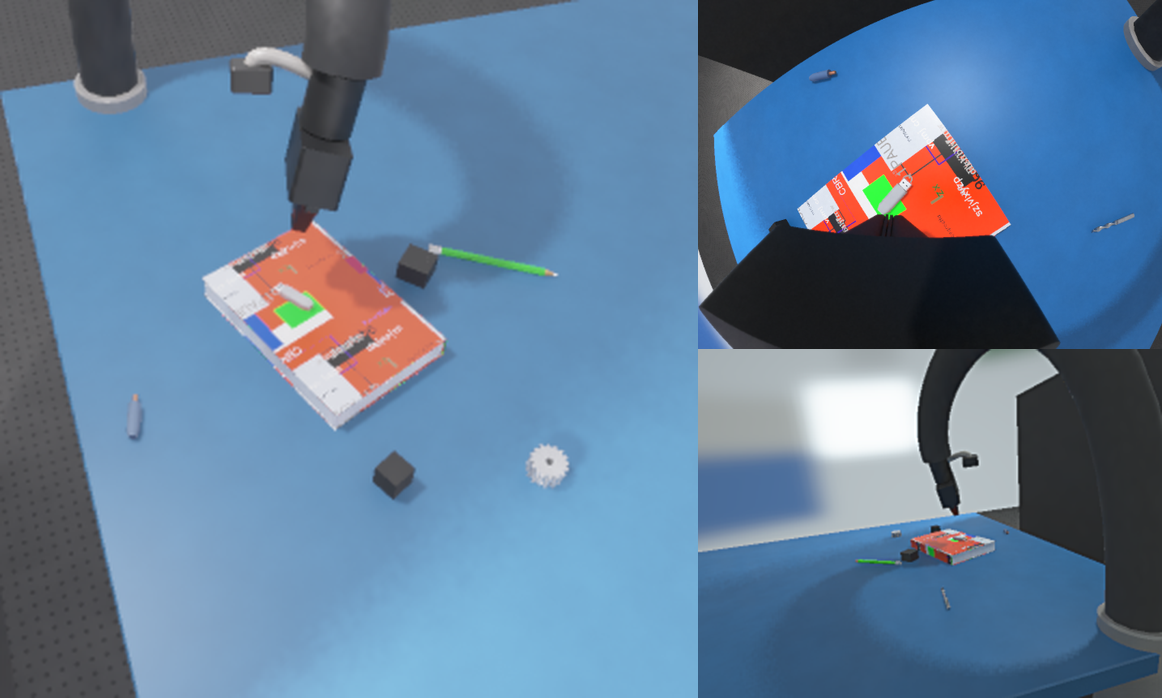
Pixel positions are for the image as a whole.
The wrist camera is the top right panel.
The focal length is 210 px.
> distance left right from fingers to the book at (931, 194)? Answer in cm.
3.5 centimeters to the right
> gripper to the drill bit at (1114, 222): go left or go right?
right
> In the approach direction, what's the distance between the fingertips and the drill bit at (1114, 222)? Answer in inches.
approx. 0.8 inches
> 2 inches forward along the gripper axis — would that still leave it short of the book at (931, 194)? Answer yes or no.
yes
